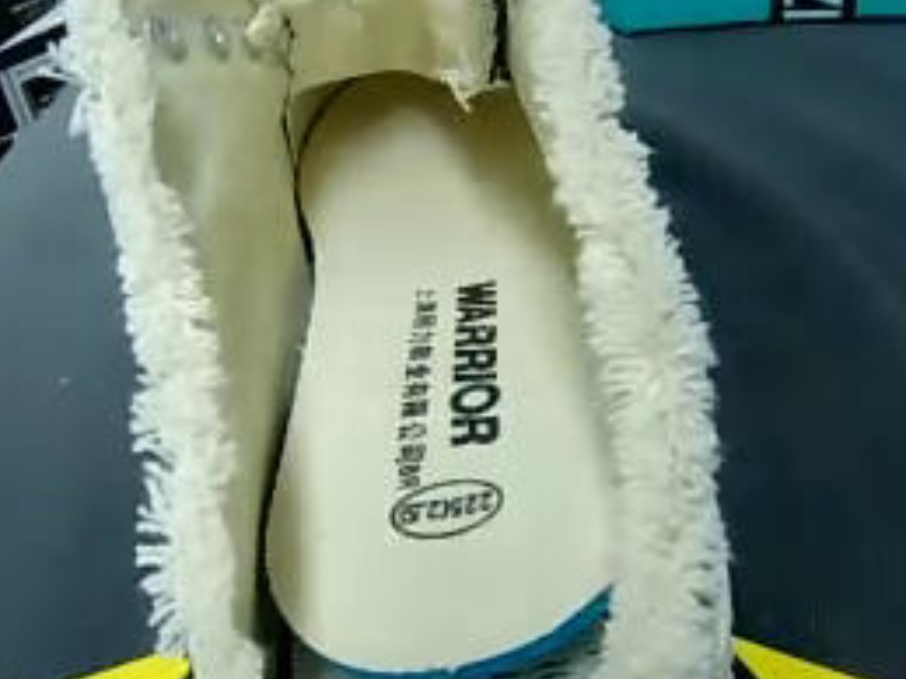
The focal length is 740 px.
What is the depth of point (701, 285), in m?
0.181
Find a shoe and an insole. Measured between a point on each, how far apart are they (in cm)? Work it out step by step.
Shoe: pixel (425, 428), depth ≈ 10.4 cm
Insole: pixel (439, 551), depth ≈ 9.0 cm
Gap in the image plane ≈ 1.4 cm
Depth gap = 10.4 - 9.0 = 1.4 cm
Straight-line distance = √(gap in the image plane² + depth gap²) = √(1.4² + 1.4²) = 2.0 cm
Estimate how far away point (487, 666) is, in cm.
8.2
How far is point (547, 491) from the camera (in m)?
0.092
